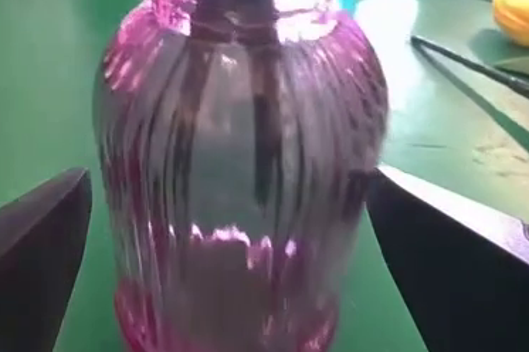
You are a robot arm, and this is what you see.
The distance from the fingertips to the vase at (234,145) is 29 millimetres.
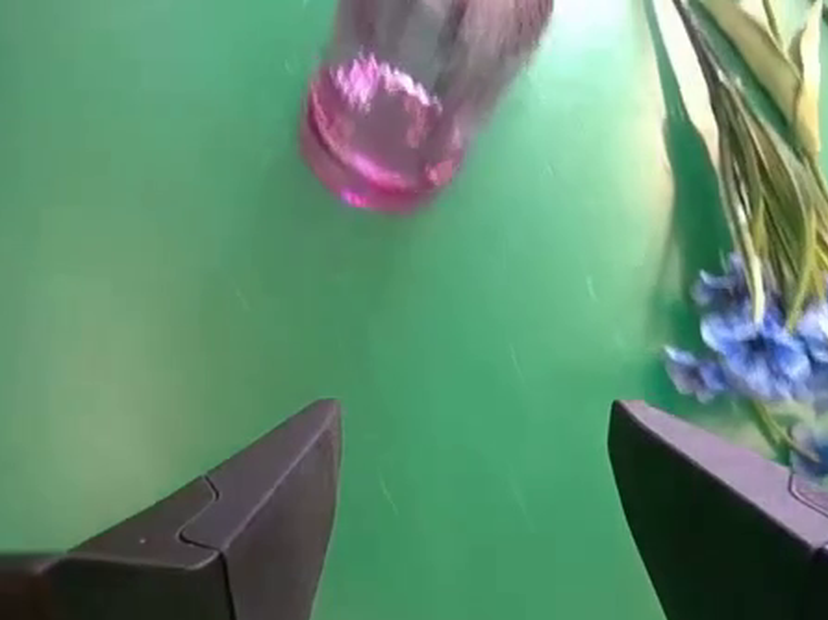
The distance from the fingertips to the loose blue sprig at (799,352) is 189 millimetres.
